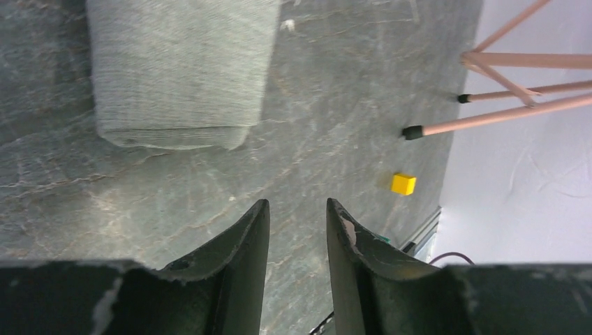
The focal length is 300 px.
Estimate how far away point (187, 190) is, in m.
0.181
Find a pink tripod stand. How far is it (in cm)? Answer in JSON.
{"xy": [477, 61], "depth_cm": 45.6}
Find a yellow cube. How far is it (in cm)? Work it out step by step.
Location: (403, 181)
Edge pixels: (392, 181), (414, 187)
Size in pixels = √((414 - 392)² + (187 - 181)²) = 23 px
Physical size ≈ 3.2 cm
Distance = focal length · physical size / size in pixels = 300 · 3.2 / 23 = 41.7 cm
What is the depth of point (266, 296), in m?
0.272
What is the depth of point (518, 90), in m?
0.392
